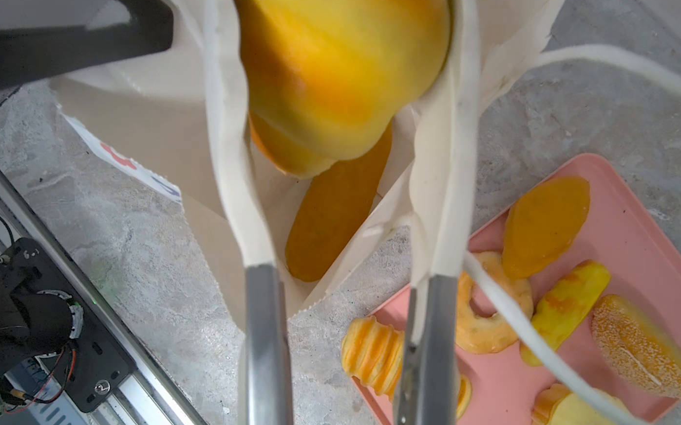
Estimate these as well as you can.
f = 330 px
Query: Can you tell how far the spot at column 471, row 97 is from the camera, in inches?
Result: 3.1 inches, roughly.
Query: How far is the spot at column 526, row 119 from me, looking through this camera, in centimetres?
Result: It's about 41.6 centimetres away.
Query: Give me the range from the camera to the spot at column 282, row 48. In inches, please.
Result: The depth is 3.3 inches.
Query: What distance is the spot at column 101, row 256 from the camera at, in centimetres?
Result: Around 39.6 centimetres.
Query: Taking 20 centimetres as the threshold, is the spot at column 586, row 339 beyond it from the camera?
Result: yes
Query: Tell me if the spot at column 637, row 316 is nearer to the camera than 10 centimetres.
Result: no
